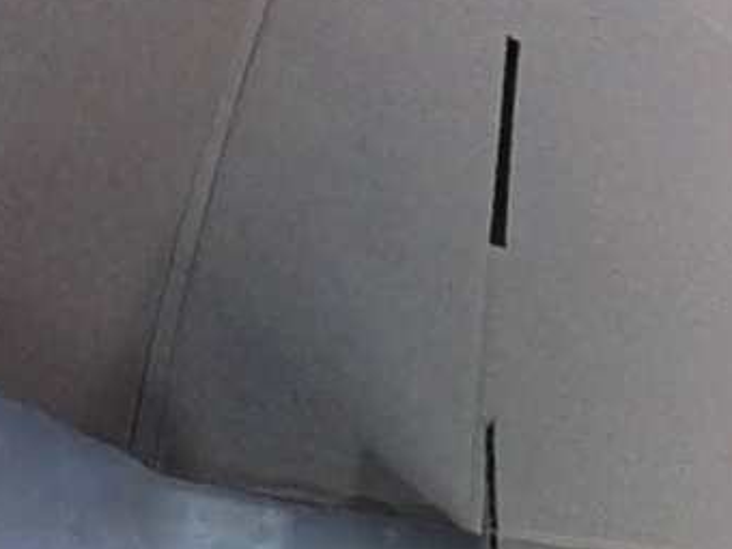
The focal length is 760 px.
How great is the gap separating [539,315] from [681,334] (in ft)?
0.179

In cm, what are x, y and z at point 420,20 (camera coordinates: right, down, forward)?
(1.3, -6.5, 18.8)

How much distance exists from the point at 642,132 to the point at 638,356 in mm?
68

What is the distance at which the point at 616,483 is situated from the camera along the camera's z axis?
19.8cm

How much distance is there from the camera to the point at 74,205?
0.492ft

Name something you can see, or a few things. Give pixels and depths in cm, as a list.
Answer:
- sheet (702, 278): 22.2 cm

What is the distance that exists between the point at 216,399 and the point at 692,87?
180 millimetres

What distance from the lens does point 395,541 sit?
17.6 centimetres

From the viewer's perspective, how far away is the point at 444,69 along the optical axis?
0.623 feet

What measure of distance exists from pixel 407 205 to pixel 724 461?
0.433ft

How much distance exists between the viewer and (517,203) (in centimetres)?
19.4

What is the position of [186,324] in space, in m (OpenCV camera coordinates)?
(-0.038, 0.010, 0.157)

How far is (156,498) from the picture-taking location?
0.507ft

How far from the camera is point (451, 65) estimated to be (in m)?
0.191

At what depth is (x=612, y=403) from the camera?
0.201 meters

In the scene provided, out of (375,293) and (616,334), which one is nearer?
(375,293)

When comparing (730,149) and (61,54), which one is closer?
(61,54)

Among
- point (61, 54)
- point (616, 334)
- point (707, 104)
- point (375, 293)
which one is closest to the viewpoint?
point (61, 54)
